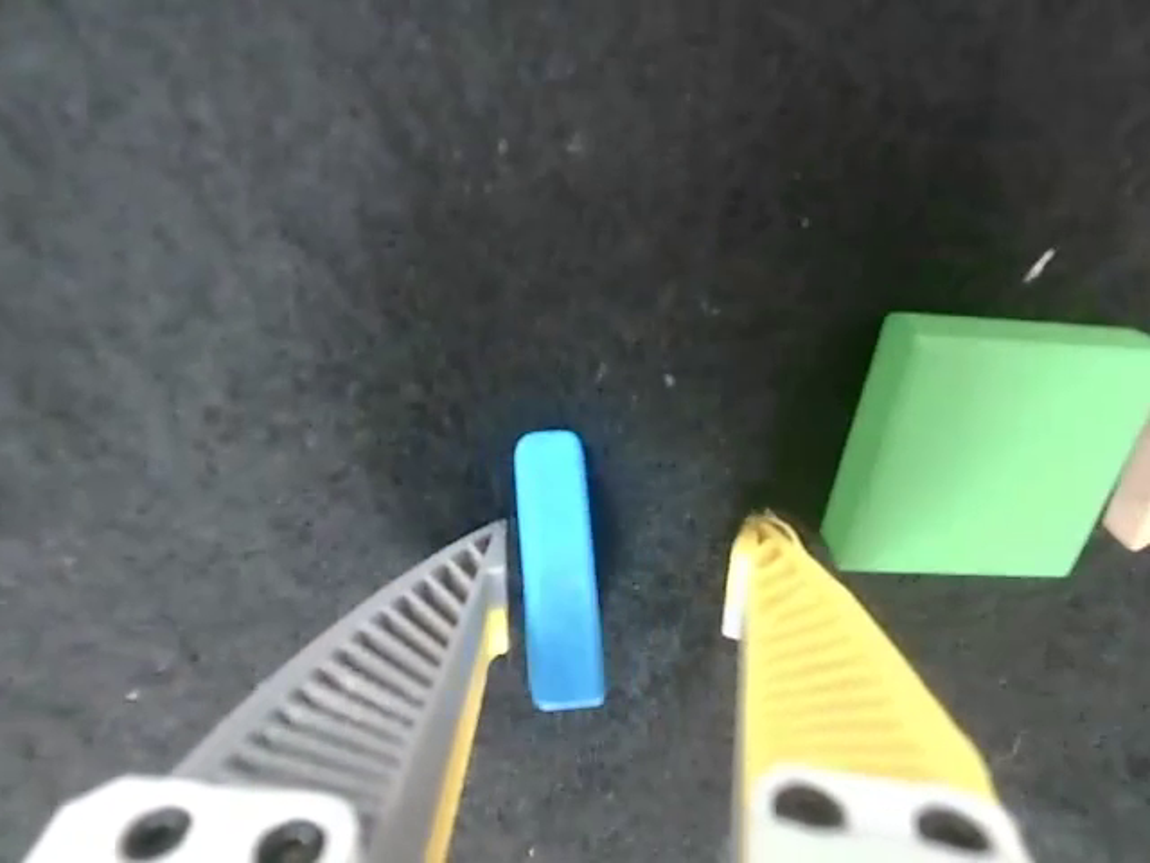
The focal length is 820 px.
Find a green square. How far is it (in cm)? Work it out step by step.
Position in the image: (980, 450)
Edges: (847, 440), (1127, 459)
Apparent size = sqrt((1127 - 847)**2 + (459 - 440)**2) = 281 px
Physical size ~ 3.6 cm
Distance = focal length * physical size / apparent size = 820 * 3.6 / 281 = 10.5 cm
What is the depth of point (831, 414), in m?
0.108
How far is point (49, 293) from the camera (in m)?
0.090
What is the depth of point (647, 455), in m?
0.106
